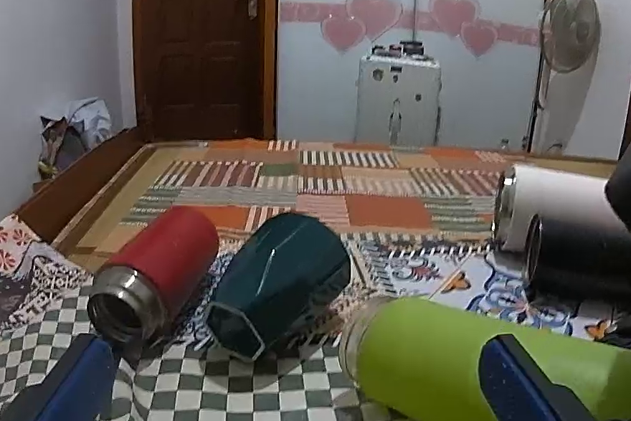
How far should the jaws open to grab the dark teal cup near column 275, row 287, in millimeters?

roughly 70 mm

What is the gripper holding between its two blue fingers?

The gripper isn't holding anything between its fingers.

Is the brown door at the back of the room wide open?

No, the brown door is closed.

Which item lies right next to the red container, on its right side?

The dark teal faceted cup lies next to the red container.

